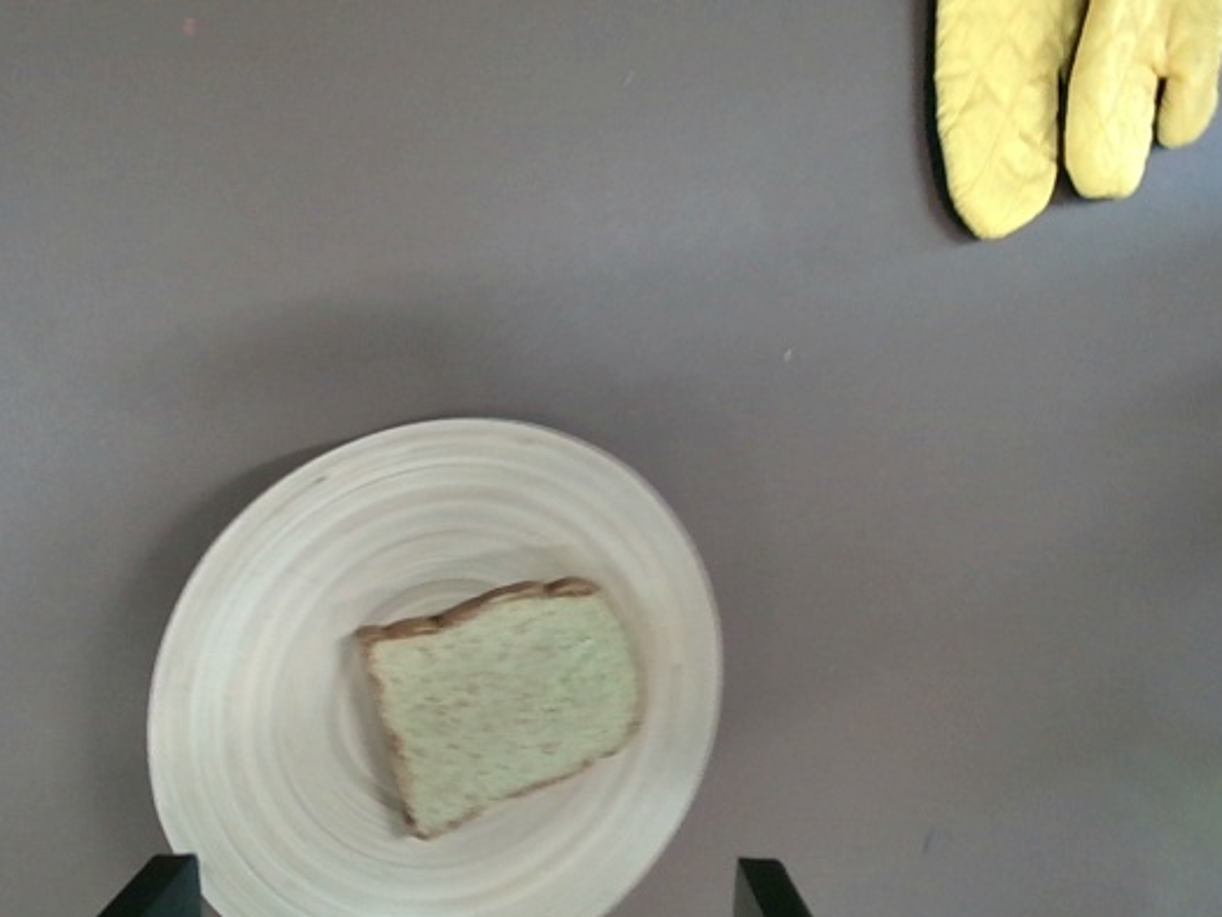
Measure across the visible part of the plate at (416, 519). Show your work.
True span ~ 30.6 cm
Opposite edges: (150, 704), (717, 704)
Span in the image = 717 - 150 = 567 px
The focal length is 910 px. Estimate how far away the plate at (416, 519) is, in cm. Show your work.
Depth = focal length * true span / span in the image = 910 * 30.6 / 567 = 49.1 cm
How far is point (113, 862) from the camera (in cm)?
45.1
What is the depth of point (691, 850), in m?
0.586
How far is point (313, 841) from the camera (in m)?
0.470
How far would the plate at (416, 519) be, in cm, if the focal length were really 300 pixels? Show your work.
Depth = focal length * true span / span in the image = 300 * 30.6 / 567 = 16.2 cm
